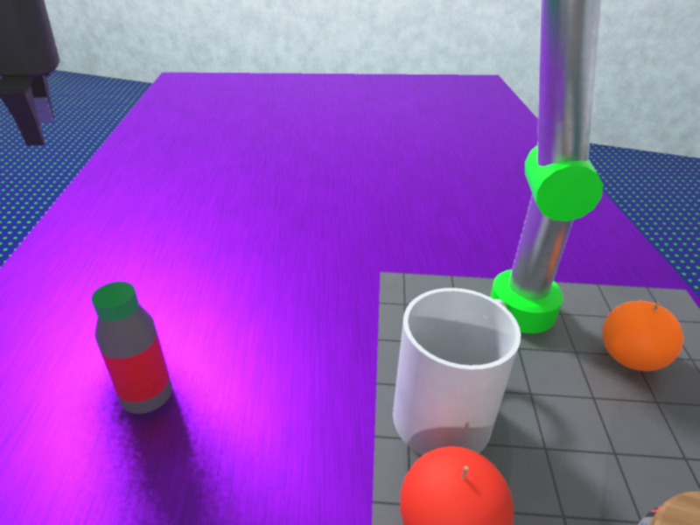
What distance separates the spot at pixel x=495, y=519 from the bottle at x=130, y=348?
About 10.9 in.
Does the gap between the lens and the bottle at x=130, y=348 exceed 30 in?
No.
What is the distance between the camera and the mug at x=446, y=388?
About 13.6 in.
Estimate the real-world distance between the mug at x=446, y=388 and the spot at pixel x=513, y=388.
About 5.4 in.
Would you say the spot at pixel x=513, y=388 is behind the spot at pixel x=478, y=288, depth-wise, from the camera's view?
No.
